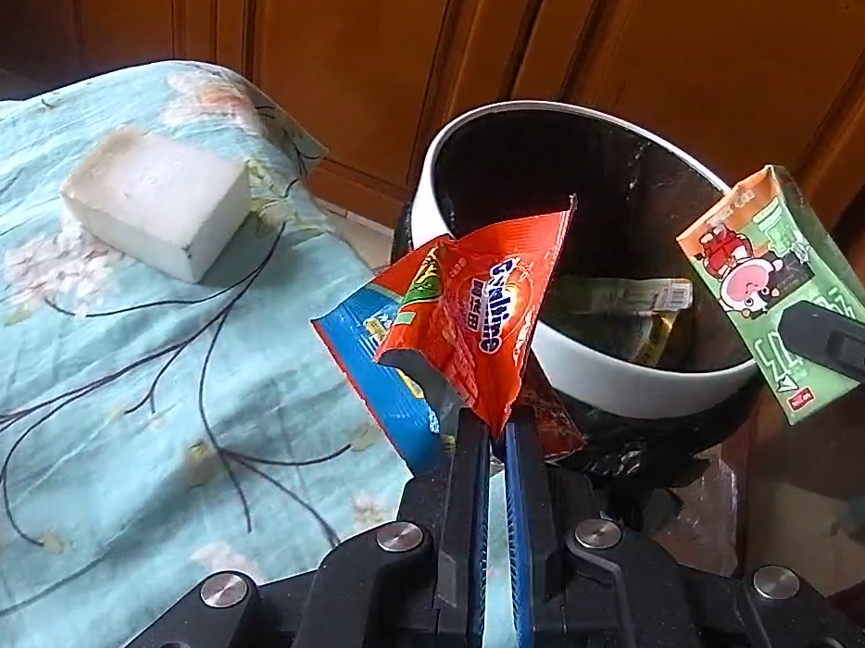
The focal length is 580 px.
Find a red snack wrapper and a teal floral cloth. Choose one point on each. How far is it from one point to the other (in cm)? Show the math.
Red snack wrapper: at (463, 328), depth ≈ 12.4 cm
Teal floral cloth: at (123, 431), depth ≈ 16.9 cm
Difference in the image plane ≈ 13.4 cm
Depth difference = 16.9 − 12.4 = 4.5 cm
Straight-line distance = √(difference in the image plane² + depth difference²) = √(13.4² + 4.5²) = 14.1 cm
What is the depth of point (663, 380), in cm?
21.5
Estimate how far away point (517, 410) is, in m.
0.12
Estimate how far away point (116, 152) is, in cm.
21.3
